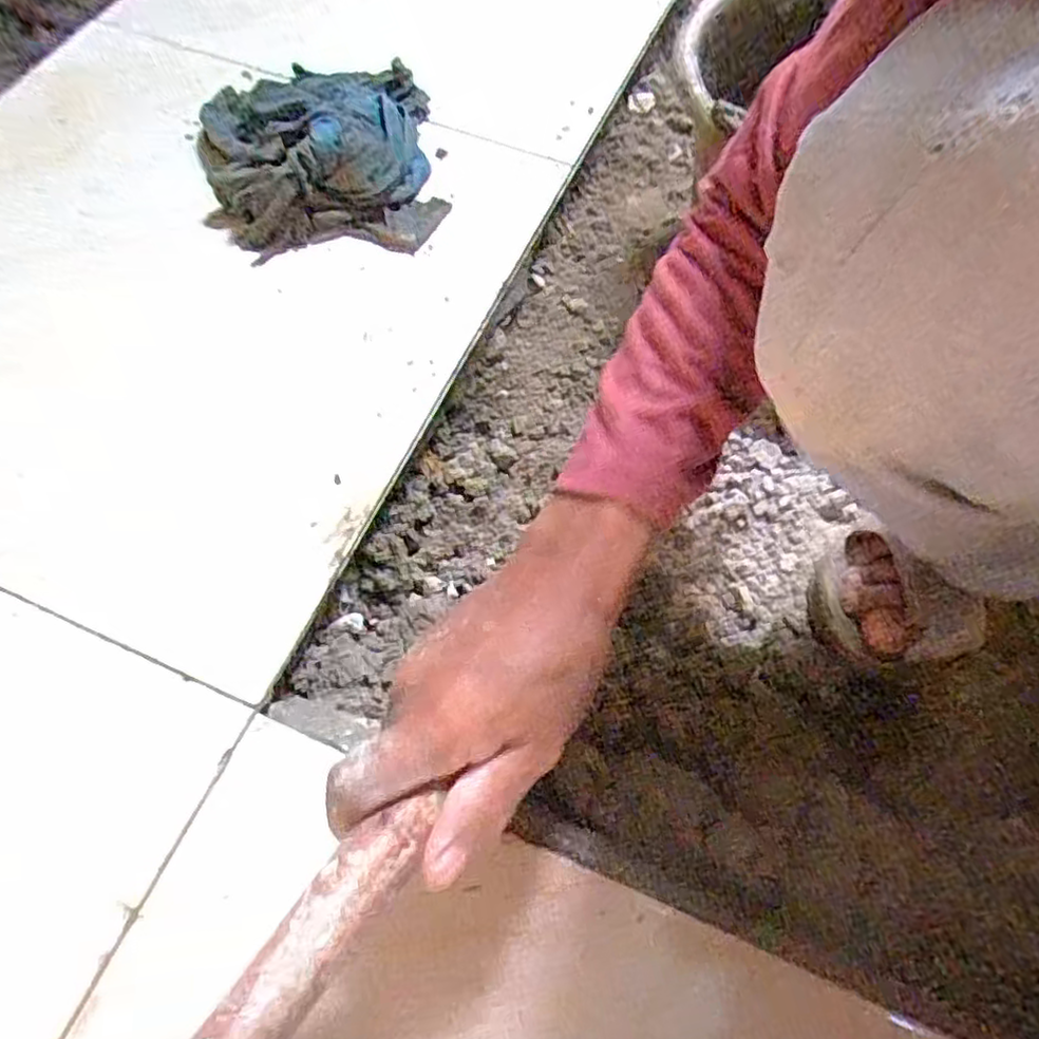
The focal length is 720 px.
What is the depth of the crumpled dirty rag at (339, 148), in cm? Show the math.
Edge pixels: (198, 159), (429, 161)
Actual size ≈ 18.5 cm
Apparent size = sqrt((429 - 198)^2 + (161 - 159)^2) = 231 px
Depth = focal length * actual size / apparent size = 720 * 18.5 / 231 = 57.7 cm
